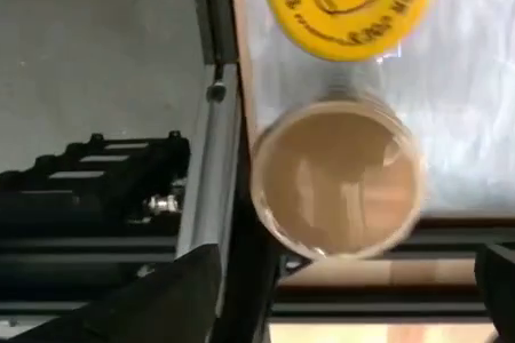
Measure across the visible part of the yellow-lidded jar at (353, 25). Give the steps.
Real span ≈ 4.4 cm
Opposite edges: (280, 25), (418, 25)
Span in pixels = 418 - 280 = 138 px
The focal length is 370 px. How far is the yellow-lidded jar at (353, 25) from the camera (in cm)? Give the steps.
Distance = focal length * real span / span in pixels = 370 * 4.4 / 138 = 11.8 cm
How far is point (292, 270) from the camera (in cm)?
27.7
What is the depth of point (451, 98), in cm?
22.4
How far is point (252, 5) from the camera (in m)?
0.208
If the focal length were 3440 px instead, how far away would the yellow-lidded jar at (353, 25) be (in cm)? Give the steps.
Distance = focal length * real span / span in pixels = 3440 * 4.4 / 138 = 109.7 cm
